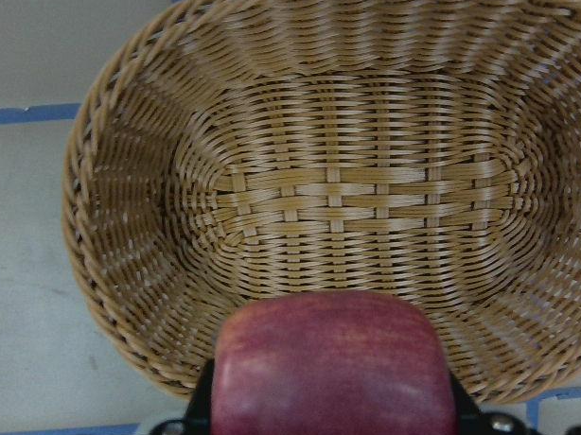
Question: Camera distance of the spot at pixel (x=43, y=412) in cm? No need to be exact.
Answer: 33 cm

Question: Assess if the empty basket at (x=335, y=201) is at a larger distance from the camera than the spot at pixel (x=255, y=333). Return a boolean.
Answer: true

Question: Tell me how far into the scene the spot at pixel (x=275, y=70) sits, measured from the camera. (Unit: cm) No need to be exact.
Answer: 27 cm

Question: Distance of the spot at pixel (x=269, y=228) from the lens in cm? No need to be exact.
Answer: 29 cm

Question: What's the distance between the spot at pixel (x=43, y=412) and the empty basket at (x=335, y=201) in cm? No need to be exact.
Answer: 27 cm

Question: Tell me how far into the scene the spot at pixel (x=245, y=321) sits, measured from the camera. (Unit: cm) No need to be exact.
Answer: 14 cm

